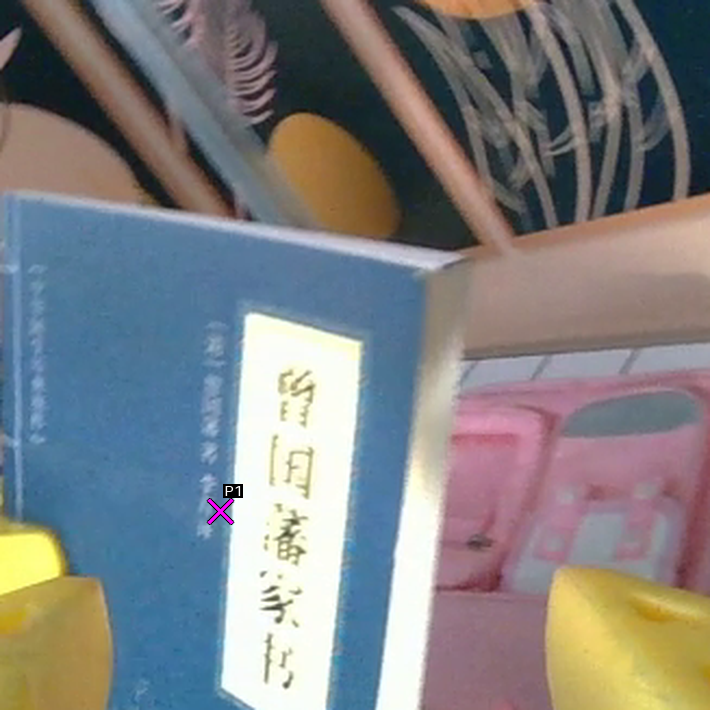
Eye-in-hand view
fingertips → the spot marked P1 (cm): 10.4
